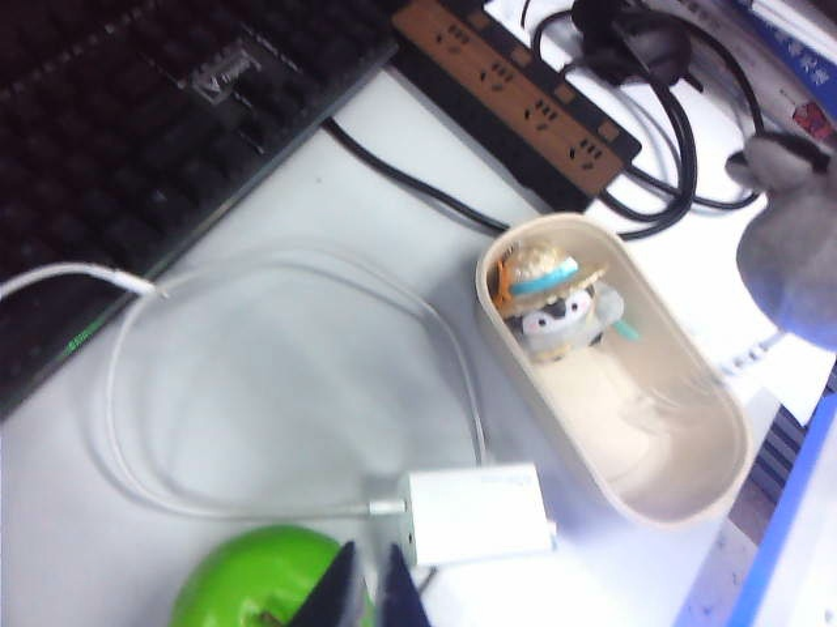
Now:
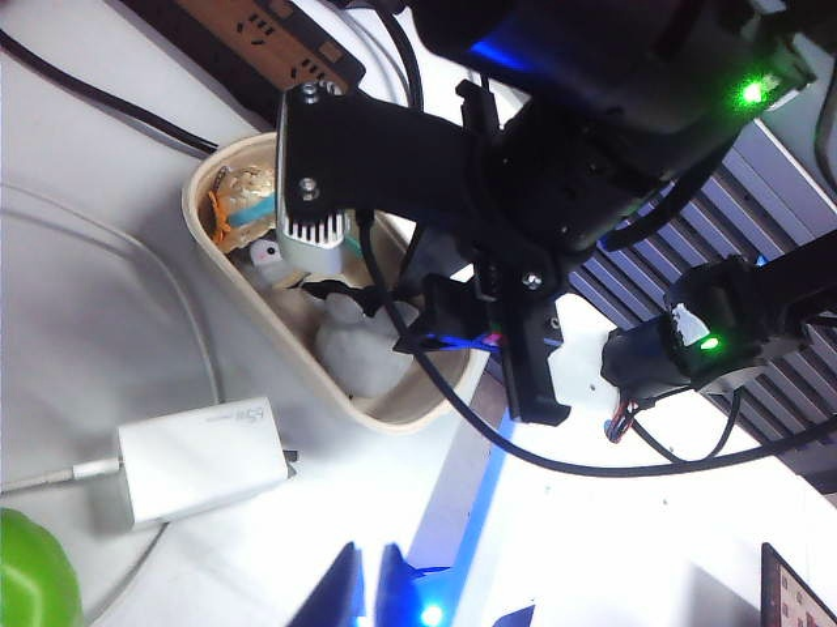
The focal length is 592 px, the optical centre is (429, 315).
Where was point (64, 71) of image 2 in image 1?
[381, 158]
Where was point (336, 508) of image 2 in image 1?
[590, 592]
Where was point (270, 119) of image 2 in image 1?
[548, 199]
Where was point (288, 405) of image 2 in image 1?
[547, 475]
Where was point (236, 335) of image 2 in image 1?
[502, 398]
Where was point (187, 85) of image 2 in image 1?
[475, 167]
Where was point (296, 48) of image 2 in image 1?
[576, 130]
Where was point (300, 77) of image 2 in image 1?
[578, 158]
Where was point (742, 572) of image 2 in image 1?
out of view
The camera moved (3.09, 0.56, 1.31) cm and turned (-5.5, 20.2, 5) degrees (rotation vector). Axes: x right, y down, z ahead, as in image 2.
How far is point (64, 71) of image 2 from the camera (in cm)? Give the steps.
Match in image 1: (381, 158)
Lens distortion: small
With the camera's turn undone = (381, 158) rotated by (5.5, -20.2, -5) degrees = (131, 90)
Disparity in x = 131 - 64 = 67 px
Pixels from centre = 131 - 429 = -298 px
Depth = (focal length * move right - pixels from centre * move ahead) / disparity = (592 * 3.09 - (-298) * 1.31) / 67 = (1829.28 - (-390.38)) / 67 = 2219.66 / 67 = 33.1 cm
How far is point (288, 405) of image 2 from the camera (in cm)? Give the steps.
Match in image 1: (547, 475)
Lens distortion: small
With the camera's turn undone = (547, 475) rotated by (5.5, -20.2, -5) degrees = (347, 412)
Disparity in x = 347 - 288 = 59 px
Pixels from centre = 347 - 429 = -82 px
Depth = (focal length * move right - pixels from centre * move ahead) / disparity = (592 * 3.09 - (-82) * 1.31) / 59 = (1829.28 - (-107.42)) / 59 = 1936.7 / 59 = 32.8 cm
